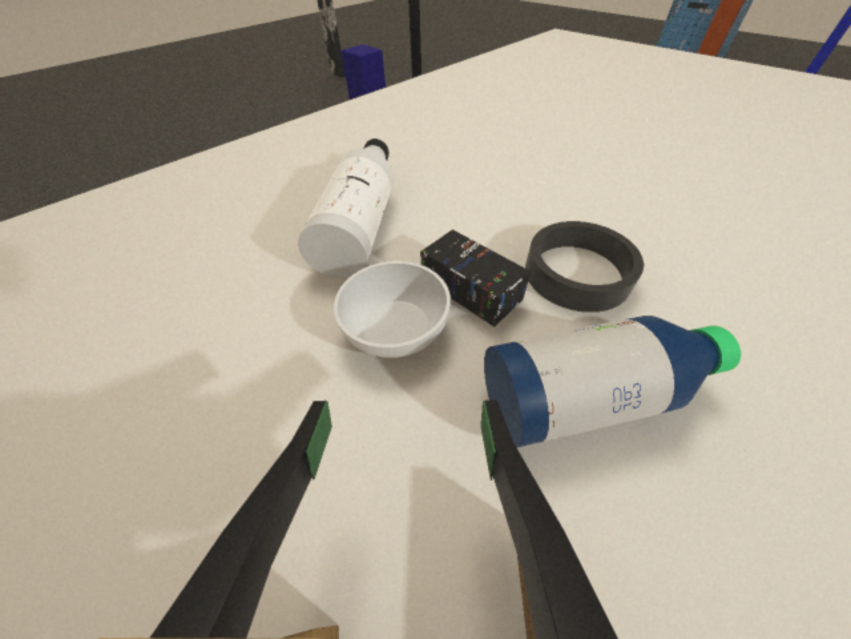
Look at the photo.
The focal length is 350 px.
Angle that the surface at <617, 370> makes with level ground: 25 deg
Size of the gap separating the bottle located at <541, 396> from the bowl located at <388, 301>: 36 millimeters
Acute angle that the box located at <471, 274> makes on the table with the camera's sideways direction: 44 deg
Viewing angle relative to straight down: 40 deg
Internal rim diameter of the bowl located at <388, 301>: 80 millimeters
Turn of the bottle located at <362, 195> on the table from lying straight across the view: 83 deg
